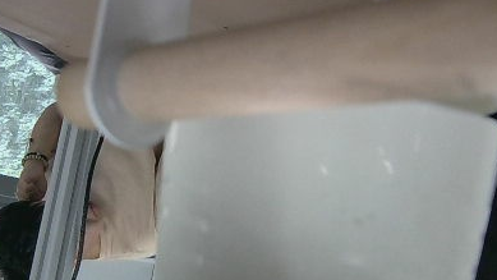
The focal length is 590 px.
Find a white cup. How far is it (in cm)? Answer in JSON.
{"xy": [316, 256], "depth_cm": 10.2}
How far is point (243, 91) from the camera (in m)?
0.084
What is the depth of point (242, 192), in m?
0.106
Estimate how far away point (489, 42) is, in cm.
6.2
